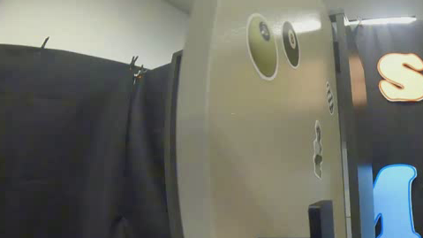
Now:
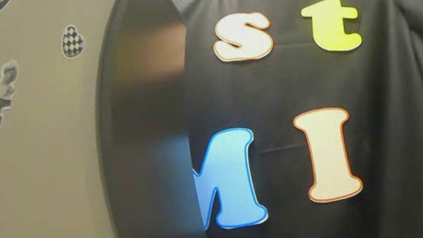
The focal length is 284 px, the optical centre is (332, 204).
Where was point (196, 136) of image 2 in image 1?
[375, 169]
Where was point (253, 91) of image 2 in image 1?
[415, 131]
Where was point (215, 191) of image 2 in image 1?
[379, 217]
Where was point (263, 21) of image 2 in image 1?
[418, 63]
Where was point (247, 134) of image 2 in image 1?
[411, 171]
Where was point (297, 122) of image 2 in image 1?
out of view
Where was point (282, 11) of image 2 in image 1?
out of view
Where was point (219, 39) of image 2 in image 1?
[383, 78]
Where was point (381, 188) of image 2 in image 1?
out of view
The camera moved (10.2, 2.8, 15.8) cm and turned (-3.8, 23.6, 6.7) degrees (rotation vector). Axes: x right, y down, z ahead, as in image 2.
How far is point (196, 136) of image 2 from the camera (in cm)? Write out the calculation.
Same point in image 1: (375, 169)
Lens distortion: too large to triangulate
Estimated depth ~ 72.0 cm
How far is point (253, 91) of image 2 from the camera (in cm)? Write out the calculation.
Same point in image 1: (415, 131)
Lens distortion: too large to triangulate
Estimated depth ~ 76.7 cm
